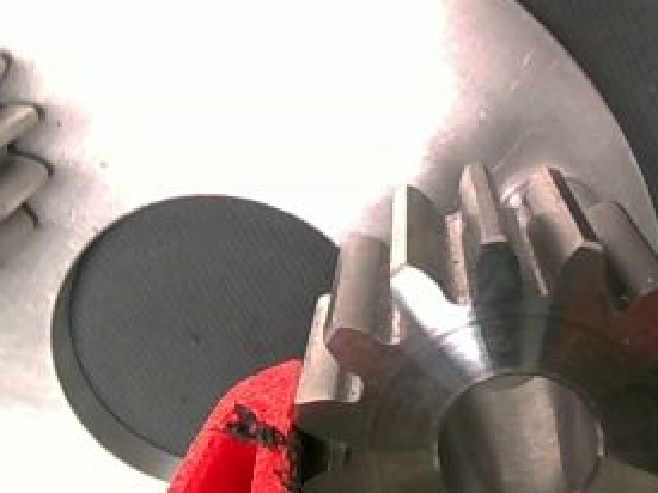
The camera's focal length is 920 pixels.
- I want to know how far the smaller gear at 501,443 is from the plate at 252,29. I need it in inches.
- 2.5 in
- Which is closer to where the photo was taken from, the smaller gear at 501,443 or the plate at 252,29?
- the smaller gear
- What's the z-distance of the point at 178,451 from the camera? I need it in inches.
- 6.3 in
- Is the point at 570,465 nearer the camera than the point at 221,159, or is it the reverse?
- the point at 570,465
